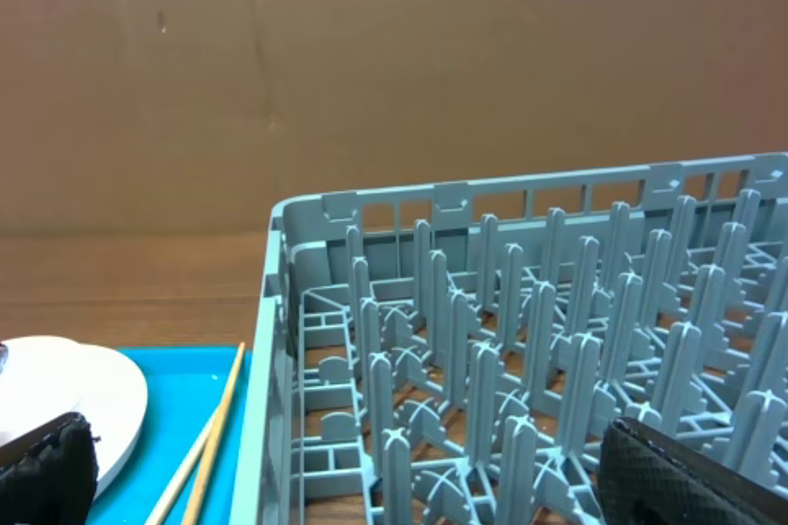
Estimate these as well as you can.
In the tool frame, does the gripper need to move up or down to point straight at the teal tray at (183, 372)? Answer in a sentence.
To aim directly at the teal tray at (183, 372), the end effector must shift, in its own frame, down.

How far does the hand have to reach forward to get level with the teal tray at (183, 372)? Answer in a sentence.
For the fingertips to be even with the teal tray at (183, 372), the arm must advance 25.6 cm.

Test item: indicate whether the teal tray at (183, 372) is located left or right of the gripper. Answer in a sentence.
To grasp the teal tray at (183, 372), the jaws have to slide left.

